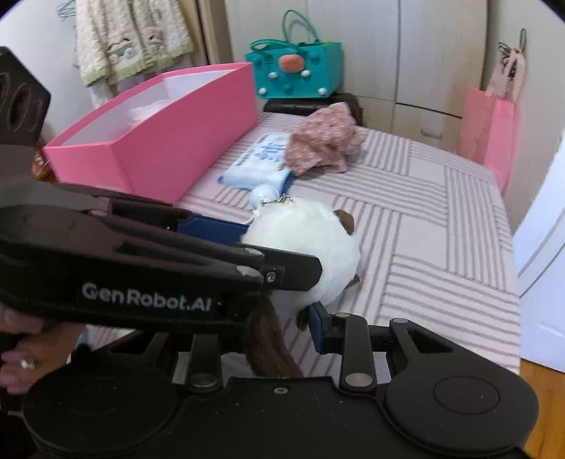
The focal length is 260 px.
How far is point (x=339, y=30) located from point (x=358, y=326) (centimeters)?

109.2 cm

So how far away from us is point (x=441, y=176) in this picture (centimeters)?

30.0 cm

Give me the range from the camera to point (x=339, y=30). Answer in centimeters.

73.6 cm

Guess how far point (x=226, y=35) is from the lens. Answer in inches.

39.3 in

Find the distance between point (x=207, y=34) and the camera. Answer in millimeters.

972 mm

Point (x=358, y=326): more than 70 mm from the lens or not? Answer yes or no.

yes

